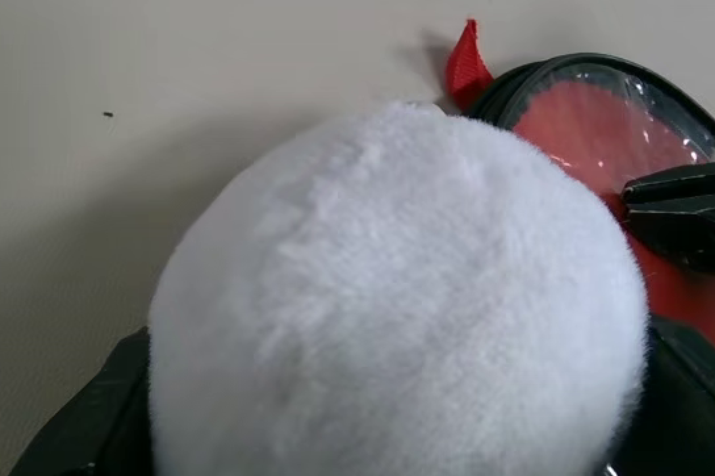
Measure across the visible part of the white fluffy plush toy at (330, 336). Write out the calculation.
Physical size: about 6.7 cm
Edge pixels: (148, 331), (646, 346)
Size in pixels = sqrt((646 - 148)^2 + (346 - 331)^2) = 498 px
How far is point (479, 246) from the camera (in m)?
0.063
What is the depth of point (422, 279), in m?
0.062
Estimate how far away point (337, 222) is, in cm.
6.2
